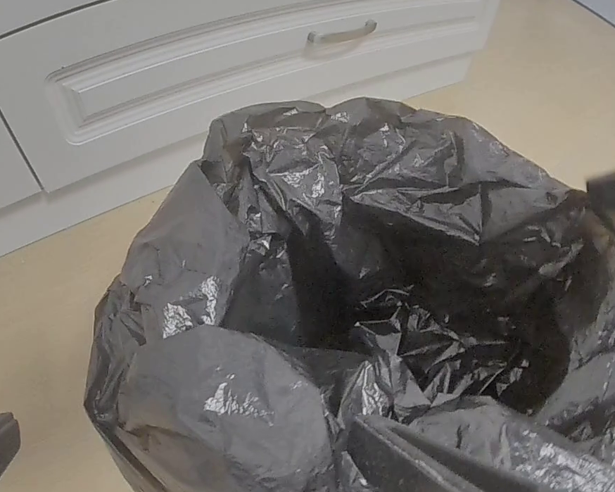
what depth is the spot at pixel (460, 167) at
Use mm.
207

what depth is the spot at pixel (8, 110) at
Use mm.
239

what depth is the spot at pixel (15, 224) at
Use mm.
336

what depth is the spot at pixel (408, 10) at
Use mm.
478

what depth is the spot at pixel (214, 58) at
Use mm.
352

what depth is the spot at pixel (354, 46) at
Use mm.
470

